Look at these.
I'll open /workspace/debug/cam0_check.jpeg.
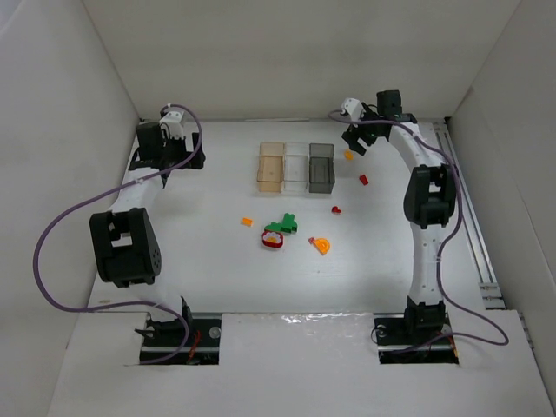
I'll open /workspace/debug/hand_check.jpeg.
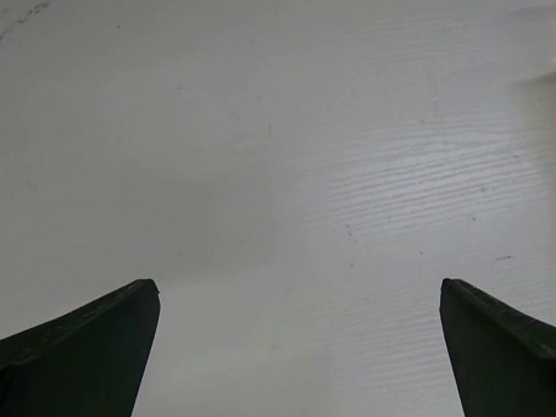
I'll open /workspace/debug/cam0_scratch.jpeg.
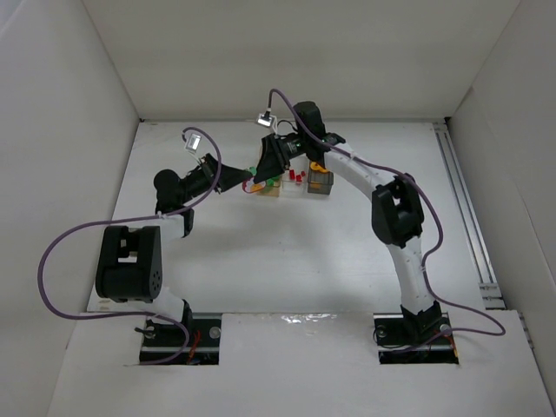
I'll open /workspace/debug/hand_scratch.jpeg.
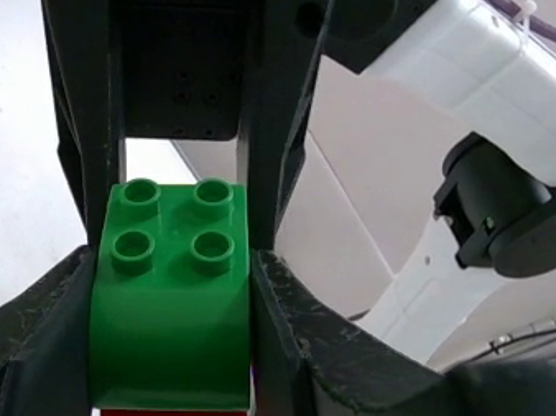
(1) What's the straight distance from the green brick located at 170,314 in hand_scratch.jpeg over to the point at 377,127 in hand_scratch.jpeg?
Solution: 76.7 centimeters
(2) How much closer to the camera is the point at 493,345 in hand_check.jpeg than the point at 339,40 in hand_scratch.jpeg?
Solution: 18.0 centimeters
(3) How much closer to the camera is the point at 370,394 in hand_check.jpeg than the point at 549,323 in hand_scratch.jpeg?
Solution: 67.5 centimeters
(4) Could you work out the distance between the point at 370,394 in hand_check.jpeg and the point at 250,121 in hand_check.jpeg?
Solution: 17.8 centimeters
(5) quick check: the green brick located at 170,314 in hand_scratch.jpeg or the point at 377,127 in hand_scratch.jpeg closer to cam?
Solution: The green brick located at 170,314 in hand_scratch.jpeg
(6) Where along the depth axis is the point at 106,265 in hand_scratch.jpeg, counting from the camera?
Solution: 13.2 centimeters
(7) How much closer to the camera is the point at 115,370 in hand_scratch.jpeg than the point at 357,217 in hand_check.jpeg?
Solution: 16.3 centimeters
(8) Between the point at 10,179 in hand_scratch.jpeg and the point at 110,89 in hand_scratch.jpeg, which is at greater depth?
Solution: The point at 10,179 in hand_scratch.jpeg
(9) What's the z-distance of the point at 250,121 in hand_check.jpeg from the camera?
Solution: 29.7 centimeters
